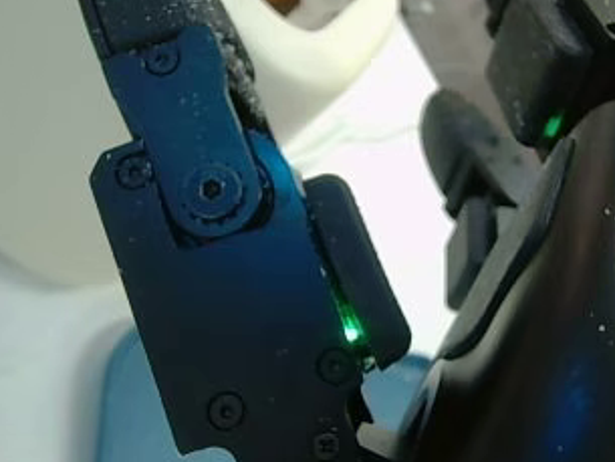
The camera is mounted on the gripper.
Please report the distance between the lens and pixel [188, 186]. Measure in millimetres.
Looks like 75 millimetres.
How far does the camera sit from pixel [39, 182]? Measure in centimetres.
23.5 centimetres from the camera.
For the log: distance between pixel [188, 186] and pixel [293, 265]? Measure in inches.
Close to 0.6 inches.
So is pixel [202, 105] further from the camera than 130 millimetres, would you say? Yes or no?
No.
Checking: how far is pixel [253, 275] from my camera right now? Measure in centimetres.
Pixel [253, 275] sits about 7.4 centimetres away.
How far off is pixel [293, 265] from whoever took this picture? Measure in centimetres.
Close to 7.3 centimetres.
